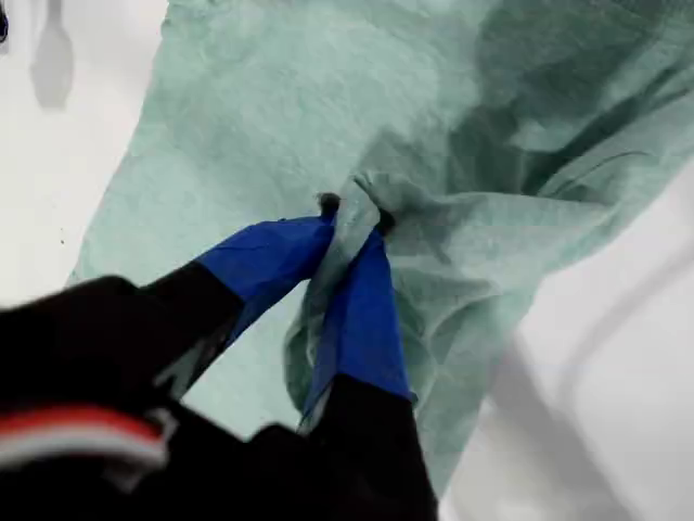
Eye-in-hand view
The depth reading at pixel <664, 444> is 17 cm.
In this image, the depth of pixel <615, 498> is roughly 18 cm.
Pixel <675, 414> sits 16 cm from the camera.
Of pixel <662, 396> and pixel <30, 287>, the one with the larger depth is pixel <30, 287>.
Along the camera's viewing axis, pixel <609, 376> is 17 cm out.
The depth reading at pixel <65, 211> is 36 cm.
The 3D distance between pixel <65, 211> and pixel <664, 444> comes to 35 cm.
